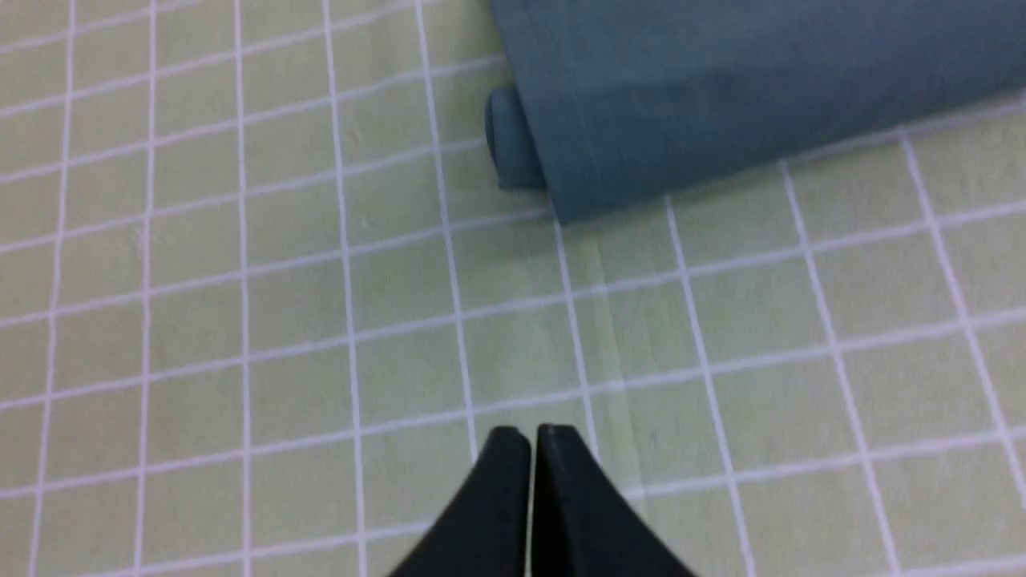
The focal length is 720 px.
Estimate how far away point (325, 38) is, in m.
0.356
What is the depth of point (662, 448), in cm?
27.1
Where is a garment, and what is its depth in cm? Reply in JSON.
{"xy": [675, 90], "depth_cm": 27.0}
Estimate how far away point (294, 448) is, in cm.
29.6
